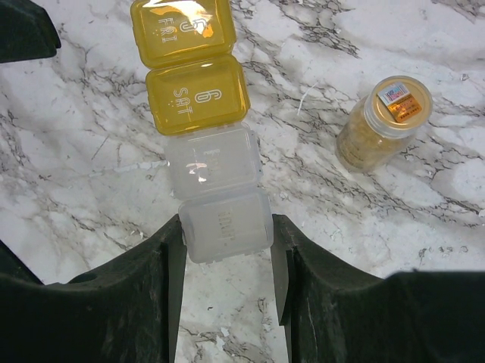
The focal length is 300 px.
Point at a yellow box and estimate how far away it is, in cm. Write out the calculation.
Position in the image: (177, 32)
Edge pixels: (135, 36), (232, 18)
Apparent size = sqrt((232 - 135)^2 + (36 - 18)^2) = 99 px
Physical size: about 4.2 cm
Depth = focal length * physical size / apparent size = 300 * 4.2 / 99 = 12.7 cm
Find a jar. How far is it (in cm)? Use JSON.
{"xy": [383, 125], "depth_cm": 19.3}
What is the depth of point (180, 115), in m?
0.125
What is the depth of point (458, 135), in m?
0.277
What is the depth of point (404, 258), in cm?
26.2
